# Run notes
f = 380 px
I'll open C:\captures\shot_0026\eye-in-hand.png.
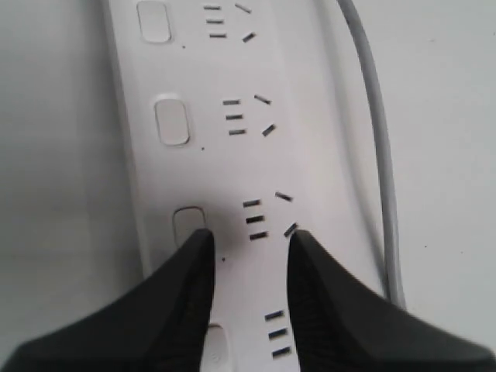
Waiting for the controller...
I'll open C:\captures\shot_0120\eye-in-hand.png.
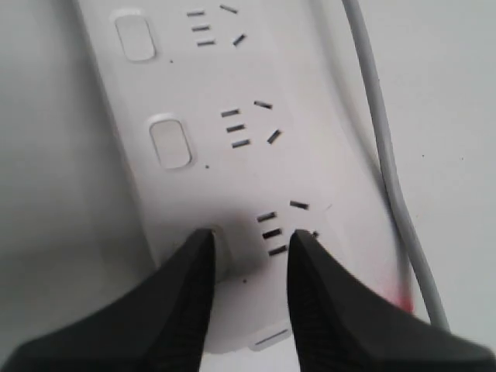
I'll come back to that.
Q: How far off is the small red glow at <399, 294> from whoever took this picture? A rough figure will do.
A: about 19 centimeters
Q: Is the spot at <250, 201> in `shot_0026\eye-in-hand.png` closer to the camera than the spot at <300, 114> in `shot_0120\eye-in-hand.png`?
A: yes
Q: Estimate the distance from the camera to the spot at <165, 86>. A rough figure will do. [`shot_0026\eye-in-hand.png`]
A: about 15 centimeters
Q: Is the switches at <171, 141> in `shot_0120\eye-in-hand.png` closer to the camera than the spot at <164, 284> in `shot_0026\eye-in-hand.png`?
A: no
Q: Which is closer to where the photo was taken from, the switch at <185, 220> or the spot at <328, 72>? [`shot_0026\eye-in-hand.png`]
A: the switch at <185, 220>
